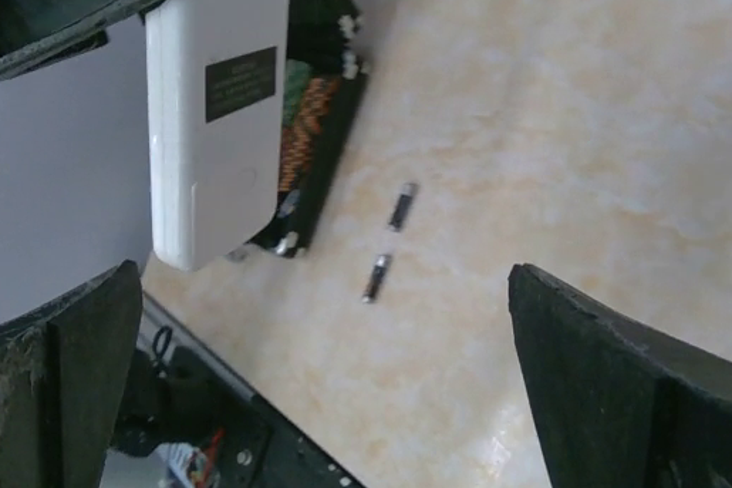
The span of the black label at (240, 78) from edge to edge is 0.6 inches.
